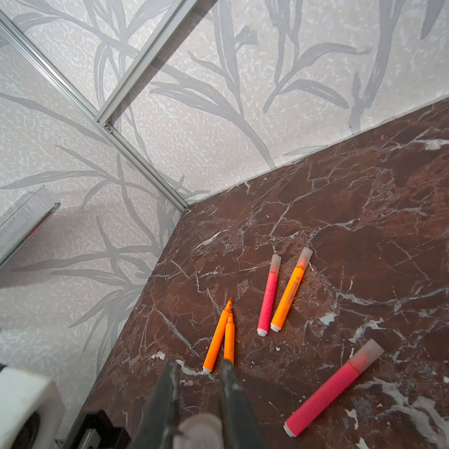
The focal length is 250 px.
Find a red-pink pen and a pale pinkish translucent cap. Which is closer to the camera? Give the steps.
Red-pink pen: at (268, 304), depth ≈ 39.3 cm
Pale pinkish translucent cap: at (367, 354), depth ≈ 26.7 cm
Depths: 26.7 < 39.3
Answer: pale pinkish translucent cap
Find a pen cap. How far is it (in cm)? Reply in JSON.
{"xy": [305, 256], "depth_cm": 40.0}
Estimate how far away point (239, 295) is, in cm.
46.7
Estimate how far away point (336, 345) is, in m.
0.303
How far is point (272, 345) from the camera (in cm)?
36.0
